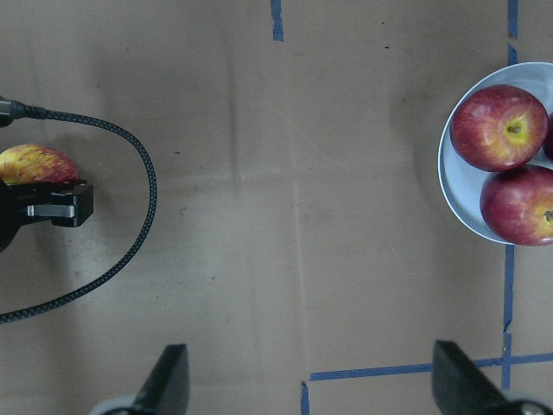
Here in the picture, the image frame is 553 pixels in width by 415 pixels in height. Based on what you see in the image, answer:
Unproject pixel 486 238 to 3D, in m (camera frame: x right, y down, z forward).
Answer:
(0.218, 0.031, 0.418)

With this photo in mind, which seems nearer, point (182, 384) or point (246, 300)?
point (182, 384)

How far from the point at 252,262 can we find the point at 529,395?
0.366 metres

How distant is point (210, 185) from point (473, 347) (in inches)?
13.88

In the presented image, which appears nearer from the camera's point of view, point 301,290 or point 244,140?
point 244,140

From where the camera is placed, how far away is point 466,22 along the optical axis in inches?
15.68

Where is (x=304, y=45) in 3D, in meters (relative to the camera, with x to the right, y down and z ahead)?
(0.027, -0.164, 0.402)

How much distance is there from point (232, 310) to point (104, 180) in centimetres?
19.8

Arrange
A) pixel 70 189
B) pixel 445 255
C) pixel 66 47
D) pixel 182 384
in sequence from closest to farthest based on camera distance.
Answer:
1. pixel 182 384
2. pixel 70 189
3. pixel 66 47
4. pixel 445 255

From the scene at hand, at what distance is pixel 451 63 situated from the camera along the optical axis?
40.5 centimetres

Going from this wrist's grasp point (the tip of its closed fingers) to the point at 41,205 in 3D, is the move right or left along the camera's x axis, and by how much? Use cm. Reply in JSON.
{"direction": "left", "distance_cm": 19.8}

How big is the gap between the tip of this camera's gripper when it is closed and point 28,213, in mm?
262

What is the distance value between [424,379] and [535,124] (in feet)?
0.994

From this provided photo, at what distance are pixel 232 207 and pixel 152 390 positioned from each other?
0.321 metres

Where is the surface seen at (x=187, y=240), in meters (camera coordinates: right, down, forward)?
(-0.097, 0.035, 0.436)

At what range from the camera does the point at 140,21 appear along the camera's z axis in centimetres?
39.7

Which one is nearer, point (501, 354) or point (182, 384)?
point (182, 384)

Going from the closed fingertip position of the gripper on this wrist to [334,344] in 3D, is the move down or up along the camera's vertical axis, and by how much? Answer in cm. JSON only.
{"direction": "down", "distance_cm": 9.8}

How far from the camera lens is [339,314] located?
0.453 metres

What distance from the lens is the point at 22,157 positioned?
14.09 inches

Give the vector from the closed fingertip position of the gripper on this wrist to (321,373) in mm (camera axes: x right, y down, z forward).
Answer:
(39, 134, 306)

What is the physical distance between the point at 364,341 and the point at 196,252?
8.50 inches

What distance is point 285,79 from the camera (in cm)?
40.8

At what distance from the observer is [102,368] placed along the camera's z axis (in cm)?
46.0

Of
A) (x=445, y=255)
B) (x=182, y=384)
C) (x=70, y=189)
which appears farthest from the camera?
(x=445, y=255)

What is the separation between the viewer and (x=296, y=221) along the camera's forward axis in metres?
0.434

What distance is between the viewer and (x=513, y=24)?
39.8 centimetres
